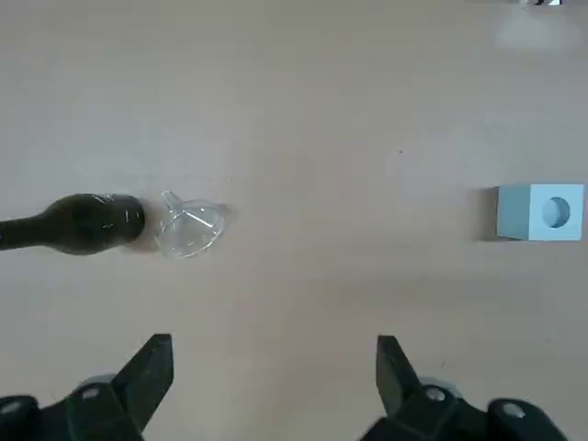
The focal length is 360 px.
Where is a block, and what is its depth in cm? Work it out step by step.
Location: (536, 211)
Endpoints: (540, 184), (540, 240)
Apparent span = 240 − 184 = 56 px
Real span ≈ 9.0 cm
Depth = focal length × real span ÷ apparent span = 360 × 9.0 ÷ 56 = 57.9 cm
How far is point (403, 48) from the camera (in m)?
0.61
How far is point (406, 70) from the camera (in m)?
0.61
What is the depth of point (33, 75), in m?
0.58
